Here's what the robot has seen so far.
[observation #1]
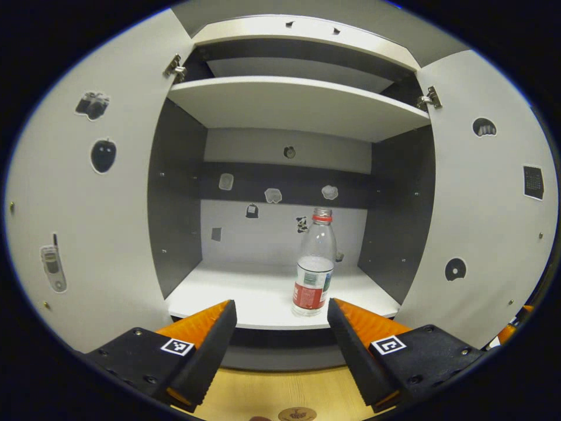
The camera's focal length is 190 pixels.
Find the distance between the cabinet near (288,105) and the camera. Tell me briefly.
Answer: 32.7cm from the camera.
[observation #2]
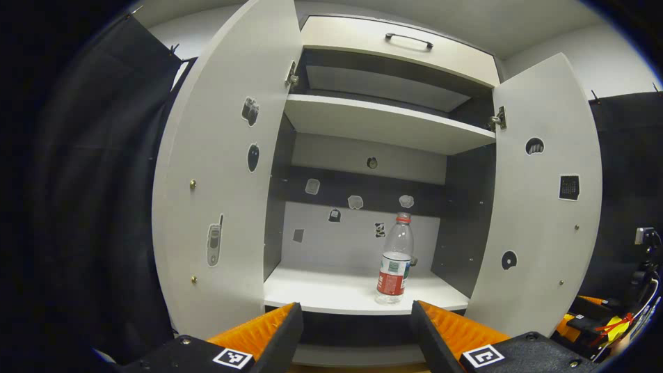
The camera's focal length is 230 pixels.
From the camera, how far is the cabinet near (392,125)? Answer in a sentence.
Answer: I'd say 49.7cm.
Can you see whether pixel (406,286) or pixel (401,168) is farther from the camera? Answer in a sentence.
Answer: That would be pixel (401,168).
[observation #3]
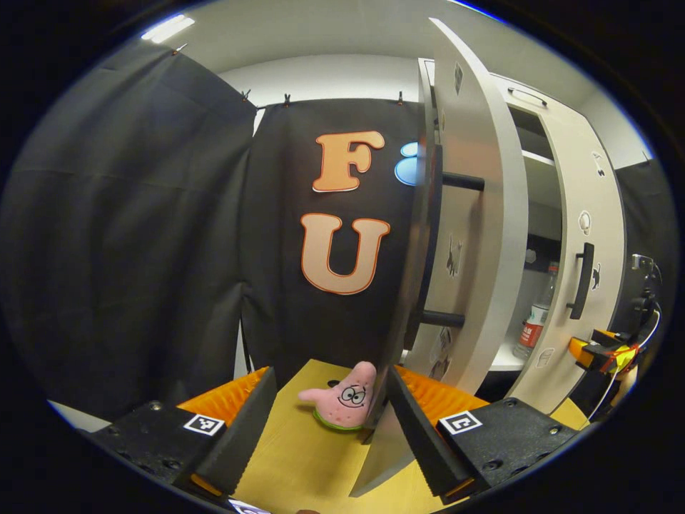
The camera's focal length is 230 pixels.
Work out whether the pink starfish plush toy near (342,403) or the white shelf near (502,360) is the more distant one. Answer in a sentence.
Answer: It would be the pink starfish plush toy.
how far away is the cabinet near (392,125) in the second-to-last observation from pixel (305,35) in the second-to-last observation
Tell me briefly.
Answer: Best guess: 33.1cm.
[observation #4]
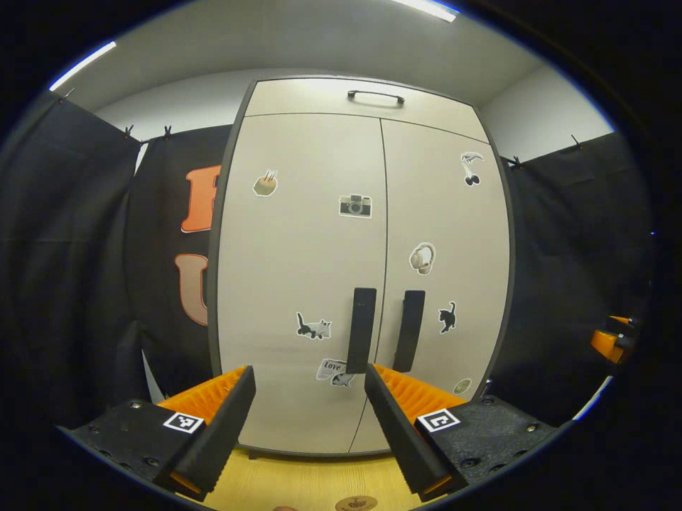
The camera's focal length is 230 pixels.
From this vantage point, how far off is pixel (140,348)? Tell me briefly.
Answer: Maybe 62.0cm.
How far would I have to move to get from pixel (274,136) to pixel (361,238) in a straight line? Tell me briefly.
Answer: Approximately 27.3cm.
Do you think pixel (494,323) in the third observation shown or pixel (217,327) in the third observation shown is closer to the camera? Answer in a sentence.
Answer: Pixel (494,323) in the third observation shown is closest.
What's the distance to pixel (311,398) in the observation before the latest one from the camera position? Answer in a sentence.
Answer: I'd estimate 47.0cm.
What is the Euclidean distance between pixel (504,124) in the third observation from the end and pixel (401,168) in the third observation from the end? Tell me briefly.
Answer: roughly 35.7cm
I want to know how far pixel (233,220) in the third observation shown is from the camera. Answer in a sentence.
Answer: I'd estimate 82.9cm.
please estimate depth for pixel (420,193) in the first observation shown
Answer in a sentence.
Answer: Its depth is about 29.4cm.
